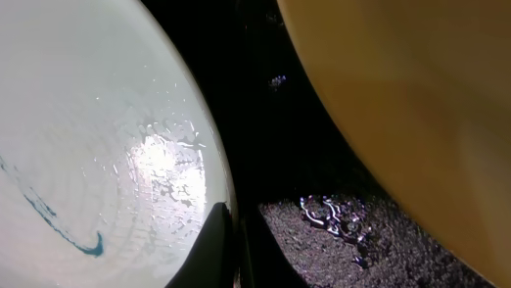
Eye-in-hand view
Operator: Follow the gripper's pointing line: does it get within 30 mm of the blue squiggle seen at (33, 201)?
Robot: no
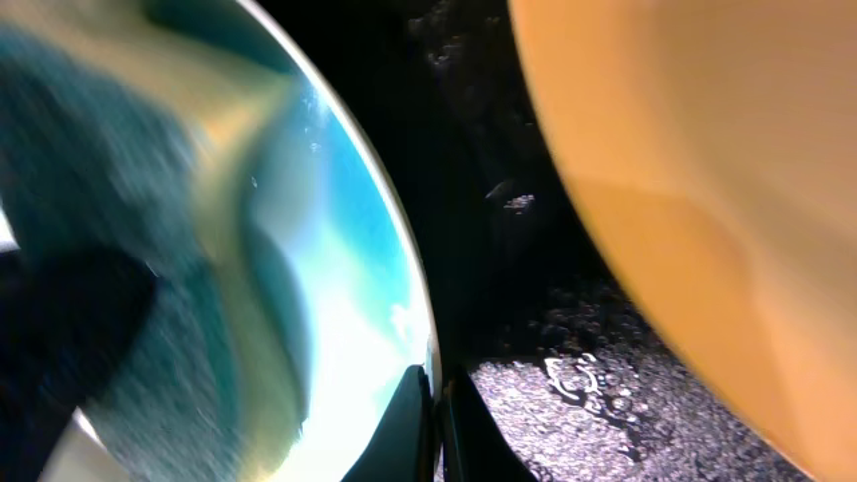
Operator: Follow the gripper's pointing line: does it get within 20 mm of the large round glossy black tray seen at (468, 174)?
Robot: no
